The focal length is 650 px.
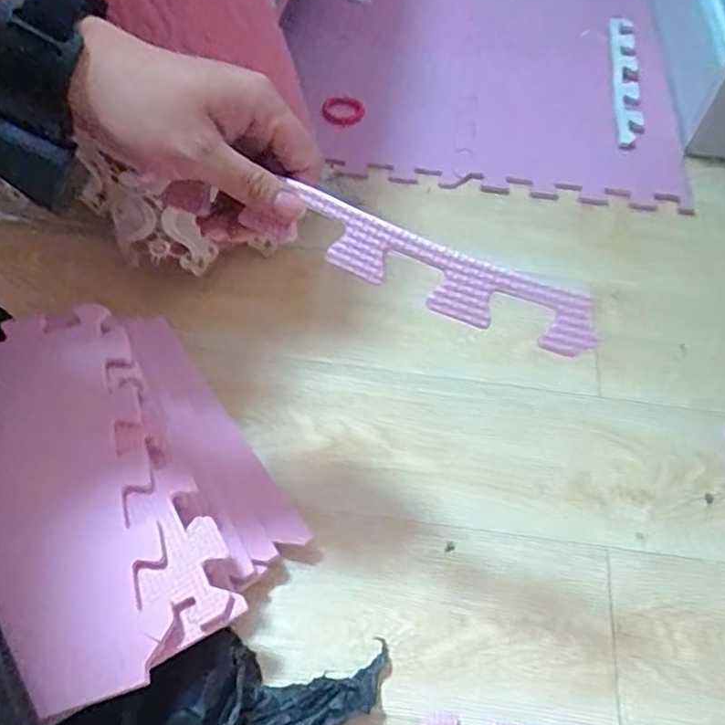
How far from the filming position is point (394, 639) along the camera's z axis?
48.8 cm

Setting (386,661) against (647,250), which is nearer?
(386,661)

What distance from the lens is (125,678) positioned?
0.382m

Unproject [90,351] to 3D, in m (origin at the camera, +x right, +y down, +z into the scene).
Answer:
(-0.218, -0.008, 0.523)

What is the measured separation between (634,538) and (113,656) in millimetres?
409

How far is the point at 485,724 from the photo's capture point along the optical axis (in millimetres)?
455

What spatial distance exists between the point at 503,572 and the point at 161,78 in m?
0.423

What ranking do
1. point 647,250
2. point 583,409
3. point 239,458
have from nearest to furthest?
1. point 239,458
2. point 583,409
3. point 647,250

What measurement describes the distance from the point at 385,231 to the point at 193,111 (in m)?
0.109

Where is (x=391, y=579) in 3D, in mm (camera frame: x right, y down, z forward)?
(23, 174, 513)

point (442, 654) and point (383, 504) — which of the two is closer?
point (442, 654)

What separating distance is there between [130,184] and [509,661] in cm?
49.5

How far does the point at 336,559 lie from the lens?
0.521 meters

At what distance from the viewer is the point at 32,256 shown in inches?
27.42

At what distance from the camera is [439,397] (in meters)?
0.611

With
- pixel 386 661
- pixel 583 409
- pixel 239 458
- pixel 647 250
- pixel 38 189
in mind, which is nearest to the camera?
pixel 38 189

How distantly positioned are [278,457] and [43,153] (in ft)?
1.044

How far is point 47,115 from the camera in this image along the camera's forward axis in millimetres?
318

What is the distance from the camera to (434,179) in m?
0.785

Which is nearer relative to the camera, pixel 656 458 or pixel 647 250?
pixel 656 458

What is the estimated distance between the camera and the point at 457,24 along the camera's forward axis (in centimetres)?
103.7

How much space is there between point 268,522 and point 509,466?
0.219 metres

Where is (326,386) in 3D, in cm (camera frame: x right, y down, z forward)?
(-3.4, 2.4, 61.6)
